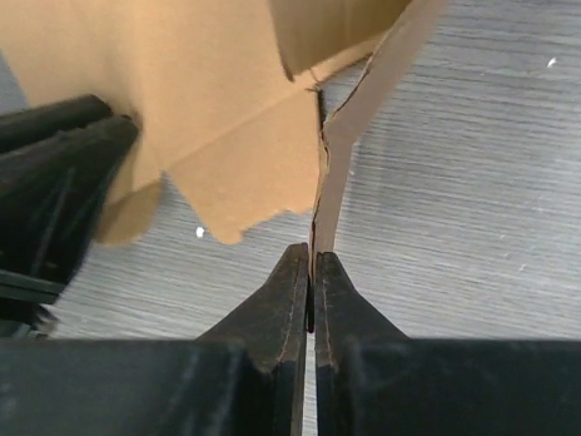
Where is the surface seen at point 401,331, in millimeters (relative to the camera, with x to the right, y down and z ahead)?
(19, 20, 85)

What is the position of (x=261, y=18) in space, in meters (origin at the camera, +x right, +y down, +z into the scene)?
(-0.013, -0.086, 0.209)

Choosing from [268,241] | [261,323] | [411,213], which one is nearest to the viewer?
[261,323]

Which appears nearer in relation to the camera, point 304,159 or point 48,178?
point 48,178

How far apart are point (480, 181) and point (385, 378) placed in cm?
18.0

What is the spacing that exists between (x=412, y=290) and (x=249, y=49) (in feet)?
0.425

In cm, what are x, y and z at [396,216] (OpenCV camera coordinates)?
(4.7, -0.1, 21.5)

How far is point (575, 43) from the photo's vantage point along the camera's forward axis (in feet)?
0.586

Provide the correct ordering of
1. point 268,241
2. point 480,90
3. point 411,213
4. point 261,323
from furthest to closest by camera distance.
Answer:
point 268,241, point 411,213, point 480,90, point 261,323

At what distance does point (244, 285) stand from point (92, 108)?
0.109 meters

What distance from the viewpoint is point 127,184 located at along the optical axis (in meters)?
0.248

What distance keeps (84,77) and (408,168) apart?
16.2 centimetres

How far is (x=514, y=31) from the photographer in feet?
0.603

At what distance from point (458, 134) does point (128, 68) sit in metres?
0.154

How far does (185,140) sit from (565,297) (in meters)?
0.183

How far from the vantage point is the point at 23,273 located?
195 millimetres

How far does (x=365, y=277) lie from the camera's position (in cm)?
22.6

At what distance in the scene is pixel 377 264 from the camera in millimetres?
223

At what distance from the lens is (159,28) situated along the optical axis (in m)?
0.223

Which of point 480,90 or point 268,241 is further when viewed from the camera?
point 268,241

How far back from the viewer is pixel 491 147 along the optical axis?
0.196m

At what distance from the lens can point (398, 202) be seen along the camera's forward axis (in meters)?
0.213

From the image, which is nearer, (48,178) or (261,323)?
(261,323)
